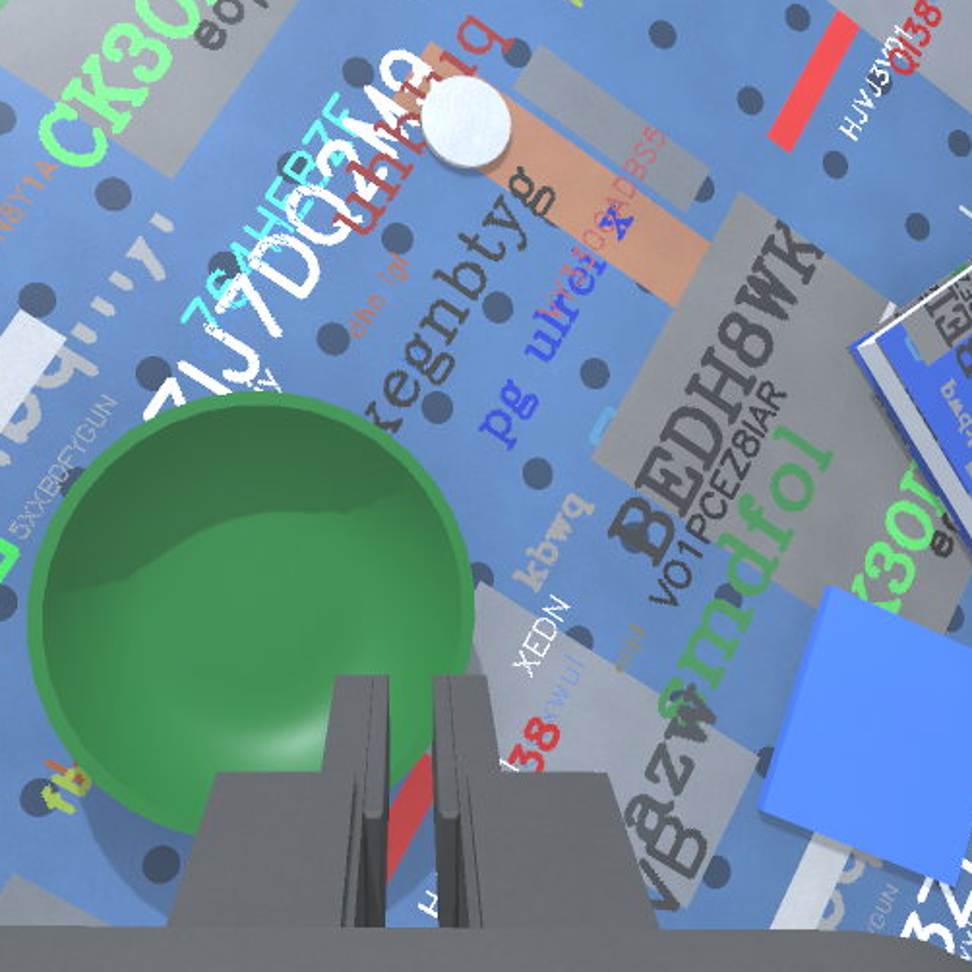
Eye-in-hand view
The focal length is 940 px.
<question>how far left right up down to get on the coin
Answer in millimeters.</question>
<answer>14 millimetres to the right; 86 millimetres up</answer>
<question>Left or right of the claw is the bowl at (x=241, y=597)?</question>
<answer>left</answer>
<question>fingertip offset to the tile in gripper frame? Answer in millimeters.</question>
<answer>127 millimetres to the right; 70 millimetres down; 108 millimetres forward</answer>
<question>how to center the jaws on the surface at (x=808, y=750)? left or right, up or down, how much
Answer in millimeters.</question>
<answer>104 millimetres to the right; 71 millimetres down</answer>
<question>Along the approach direction, how far is the bowl past the fingertips? Answer in millimeters.</question>
<answer>84 millimetres</answer>
<question>Distance between end-effector fingertips and the surface at (x=204, y=595)? Answer in millimeters.</question>
<answer>96 millimetres</answer>
<question>how far till the fingertips are even with the coin
Answer in millimeters.</question>
<answer>140 millimetres</answer>
